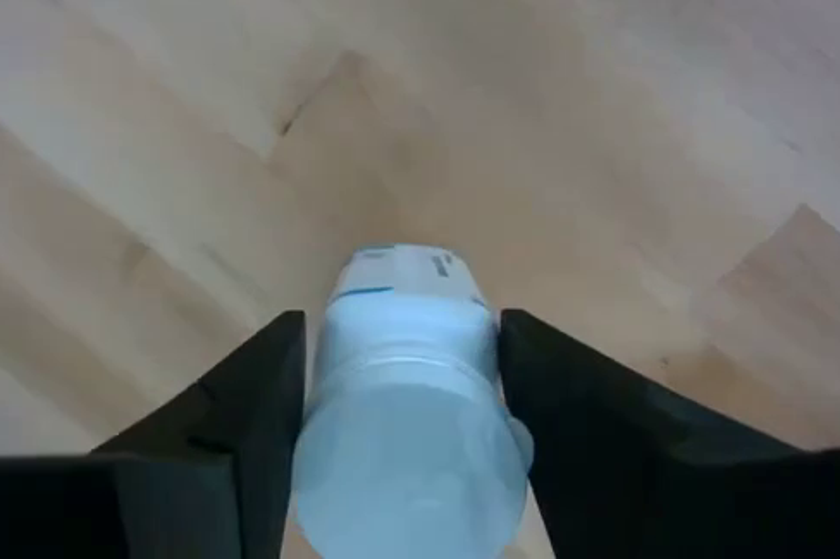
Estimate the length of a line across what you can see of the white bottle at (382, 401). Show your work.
Actual size ~ 3.0 cm
Endpoints: (310, 401), (500, 401)
Size in pixels = 500 - 310 = 190 px
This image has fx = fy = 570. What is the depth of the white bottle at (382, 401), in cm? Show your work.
Distance from the camera = focal length * actual size / size in pixels = 570 * 3.0 / 190 = 9.0 cm
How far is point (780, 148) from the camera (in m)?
0.15
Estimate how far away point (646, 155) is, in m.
0.15
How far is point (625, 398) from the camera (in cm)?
7.2
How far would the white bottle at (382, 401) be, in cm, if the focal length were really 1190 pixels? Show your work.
Distance from the camera = focal length * actual size / size in pixels = 1190 * 3.0 / 190 = 18.8 cm
